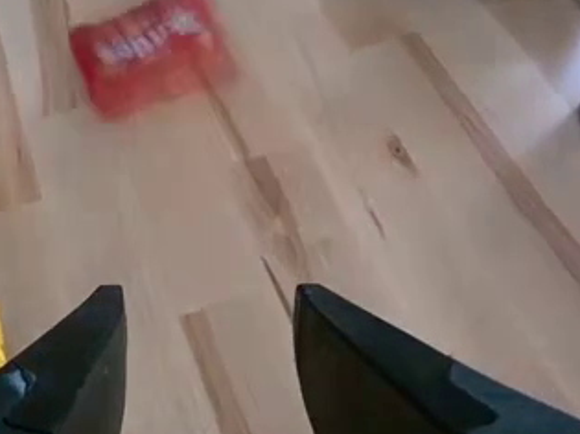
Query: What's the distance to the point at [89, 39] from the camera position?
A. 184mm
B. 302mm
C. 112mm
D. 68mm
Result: B. 302mm
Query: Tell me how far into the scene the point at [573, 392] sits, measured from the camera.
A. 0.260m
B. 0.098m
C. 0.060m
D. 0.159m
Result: A. 0.260m
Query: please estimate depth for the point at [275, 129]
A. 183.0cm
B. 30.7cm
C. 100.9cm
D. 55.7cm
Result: B. 30.7cm
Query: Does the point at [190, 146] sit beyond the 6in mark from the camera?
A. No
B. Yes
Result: B. Yes
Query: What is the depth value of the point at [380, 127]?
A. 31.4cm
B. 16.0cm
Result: A. 31.4cm
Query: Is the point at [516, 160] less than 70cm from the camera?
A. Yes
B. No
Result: A. Yes
